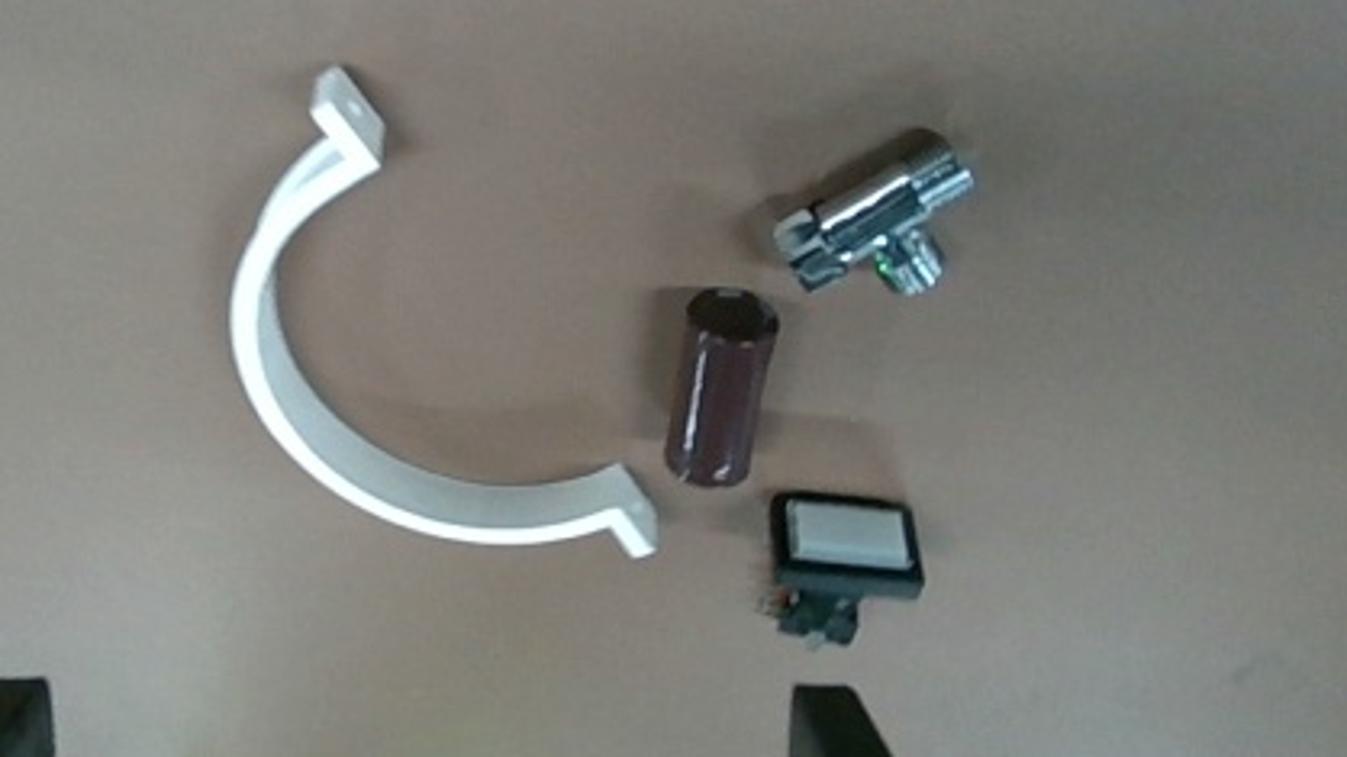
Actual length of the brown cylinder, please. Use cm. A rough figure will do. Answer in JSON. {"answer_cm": 7}
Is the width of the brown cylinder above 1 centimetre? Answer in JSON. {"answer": true}
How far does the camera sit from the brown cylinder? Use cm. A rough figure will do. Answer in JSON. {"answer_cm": 39}
